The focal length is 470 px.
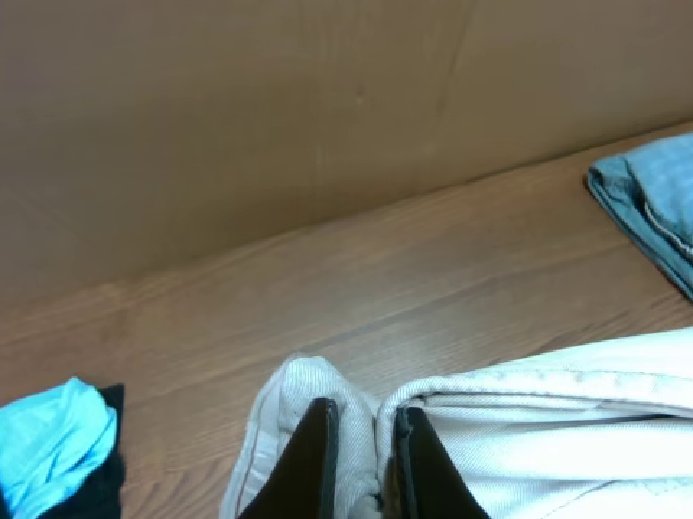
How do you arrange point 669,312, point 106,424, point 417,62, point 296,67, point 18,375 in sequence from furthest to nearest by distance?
1. point 669,312
2. point 18,375
3. point 106,424
4. point 417,62
5. point 296,67

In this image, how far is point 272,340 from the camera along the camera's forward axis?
1.873ft

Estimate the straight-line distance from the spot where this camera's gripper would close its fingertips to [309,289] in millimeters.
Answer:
512

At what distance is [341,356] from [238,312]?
0.14 meters

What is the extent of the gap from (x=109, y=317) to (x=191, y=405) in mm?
156

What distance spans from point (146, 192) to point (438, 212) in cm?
37.7

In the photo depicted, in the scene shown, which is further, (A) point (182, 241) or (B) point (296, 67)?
(A) point (182, 241)

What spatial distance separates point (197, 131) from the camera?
1.422ft

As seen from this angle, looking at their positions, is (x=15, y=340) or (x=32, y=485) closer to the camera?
(x=32, y=485)

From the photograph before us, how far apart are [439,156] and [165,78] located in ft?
1.15

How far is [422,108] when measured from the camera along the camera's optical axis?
1.664ft

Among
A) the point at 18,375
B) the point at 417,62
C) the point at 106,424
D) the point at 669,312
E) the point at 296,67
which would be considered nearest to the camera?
the point at 296,67

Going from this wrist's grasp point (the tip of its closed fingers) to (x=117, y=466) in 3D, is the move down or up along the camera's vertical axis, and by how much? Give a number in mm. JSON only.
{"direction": "down", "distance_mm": 178}

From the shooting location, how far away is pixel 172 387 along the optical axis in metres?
0.54

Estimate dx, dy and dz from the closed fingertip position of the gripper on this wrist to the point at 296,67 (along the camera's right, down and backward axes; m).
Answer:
(-0.047, -0.199, -0.309)

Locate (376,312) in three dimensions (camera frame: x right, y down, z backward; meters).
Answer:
(0.038, 0.066, -0.589)

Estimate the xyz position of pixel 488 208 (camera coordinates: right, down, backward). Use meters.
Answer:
(0.207, -0.074, -0.668)

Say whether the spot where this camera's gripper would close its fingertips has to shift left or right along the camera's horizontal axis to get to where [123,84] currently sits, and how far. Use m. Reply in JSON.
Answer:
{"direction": "left", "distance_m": 0.174}

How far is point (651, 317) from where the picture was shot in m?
0.58

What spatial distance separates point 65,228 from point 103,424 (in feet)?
0.67

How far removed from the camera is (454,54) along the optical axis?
0.45 m

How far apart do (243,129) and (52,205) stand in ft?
0.64

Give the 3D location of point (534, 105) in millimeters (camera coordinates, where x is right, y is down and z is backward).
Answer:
(237, -193, -574)

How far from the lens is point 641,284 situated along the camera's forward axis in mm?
607

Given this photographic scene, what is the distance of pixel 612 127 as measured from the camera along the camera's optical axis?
27.62 inches

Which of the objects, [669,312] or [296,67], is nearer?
[296,67]

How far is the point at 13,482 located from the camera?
1.548ft
